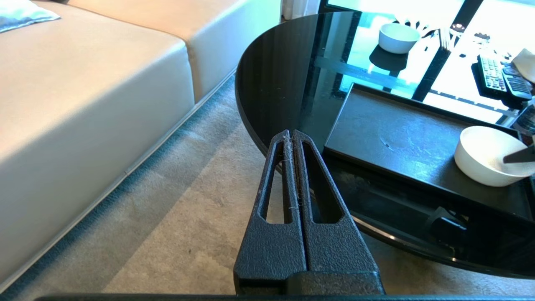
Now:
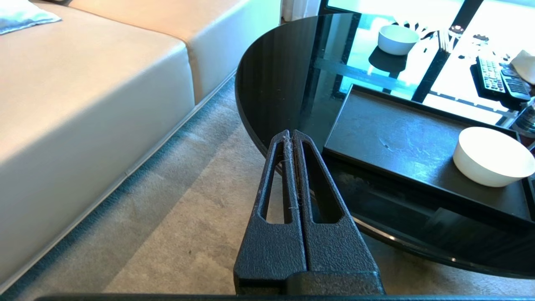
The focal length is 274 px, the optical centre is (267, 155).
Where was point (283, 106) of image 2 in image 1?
[283, 105]
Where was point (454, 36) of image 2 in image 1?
[455, 34]
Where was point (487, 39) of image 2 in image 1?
[488, 37]
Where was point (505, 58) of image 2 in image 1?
[506, 57]
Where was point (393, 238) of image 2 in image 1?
[393, 238]
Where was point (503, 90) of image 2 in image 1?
[504, 89]
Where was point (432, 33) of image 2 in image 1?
[433, 32]
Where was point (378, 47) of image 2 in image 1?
[379, 46]
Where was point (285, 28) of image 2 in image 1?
[285, 26]
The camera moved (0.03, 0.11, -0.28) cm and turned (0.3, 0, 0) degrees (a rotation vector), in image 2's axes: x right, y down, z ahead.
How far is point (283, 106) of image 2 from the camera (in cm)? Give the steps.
Same point in image 1: (283, 105)
Lens distortion: small
Corrected for the turn = (283, 105) rotated by (-0.3, 0, 0) degrees = (283, 106)
Disparity in x = 283 - 283 = 0 px, too small to triangulate
Estimated depth ≈ 61.0 cm
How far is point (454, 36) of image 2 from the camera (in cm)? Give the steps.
Same point in image 1: (455, 34)
Lens distortion: small
Corrected for the turn = (455, 34) rotated by (-0.3, 0, 0) degrees = (455, 36)
Disparity in x = 455 - 454 = 1 px, too small to triangulate
Estimated depth ≈ 93.1 cm
